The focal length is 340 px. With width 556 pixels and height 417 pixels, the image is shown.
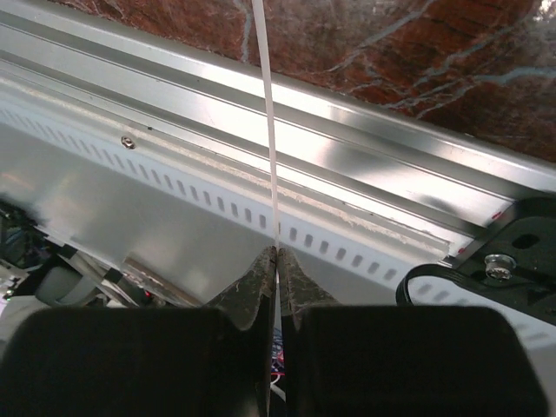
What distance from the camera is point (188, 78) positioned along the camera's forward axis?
15.8cm

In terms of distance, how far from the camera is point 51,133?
0.271 meters

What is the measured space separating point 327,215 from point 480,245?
0.250 ft

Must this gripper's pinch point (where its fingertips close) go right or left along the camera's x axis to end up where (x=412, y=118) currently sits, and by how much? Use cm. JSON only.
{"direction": "right", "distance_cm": 5.4}

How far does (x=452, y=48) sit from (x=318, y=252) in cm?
15.0

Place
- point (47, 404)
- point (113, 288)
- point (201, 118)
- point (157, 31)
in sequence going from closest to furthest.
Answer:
point (47, 404) < point (157, 31) < point (201, 118) < point (113, 288)

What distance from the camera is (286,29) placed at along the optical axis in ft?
0.391

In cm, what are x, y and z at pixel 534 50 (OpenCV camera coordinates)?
(6.9, -4.4, 9.2)

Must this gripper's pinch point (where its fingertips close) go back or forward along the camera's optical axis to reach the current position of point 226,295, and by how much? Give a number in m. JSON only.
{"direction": "back", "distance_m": 0.060}

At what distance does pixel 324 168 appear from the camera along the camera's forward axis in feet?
0.538

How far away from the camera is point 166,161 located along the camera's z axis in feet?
0.725

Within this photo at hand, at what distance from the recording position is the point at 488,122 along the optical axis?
0.370ft

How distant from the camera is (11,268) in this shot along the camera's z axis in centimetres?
316.2

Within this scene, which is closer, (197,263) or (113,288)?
(197,263)

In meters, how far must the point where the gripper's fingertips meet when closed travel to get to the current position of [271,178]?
0.048

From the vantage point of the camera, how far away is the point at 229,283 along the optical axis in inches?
14.83

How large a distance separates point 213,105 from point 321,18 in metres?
0.072

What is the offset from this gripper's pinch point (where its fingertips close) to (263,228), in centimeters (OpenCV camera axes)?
(-0.6, -0.6, 8.7)

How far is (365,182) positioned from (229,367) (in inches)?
5.10

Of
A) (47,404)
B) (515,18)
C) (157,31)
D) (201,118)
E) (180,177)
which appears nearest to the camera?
(47,404)

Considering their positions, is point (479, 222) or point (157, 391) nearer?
point (157, 391)

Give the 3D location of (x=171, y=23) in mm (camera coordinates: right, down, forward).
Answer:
(-45, -77, 139)

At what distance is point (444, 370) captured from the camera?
0.098 ft

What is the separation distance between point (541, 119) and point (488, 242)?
6.3 centimetres

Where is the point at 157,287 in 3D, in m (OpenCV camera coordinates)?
(-0.197, 0.123, 0.546)

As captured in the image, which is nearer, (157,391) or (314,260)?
(157,391)

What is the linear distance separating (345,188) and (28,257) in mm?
4269
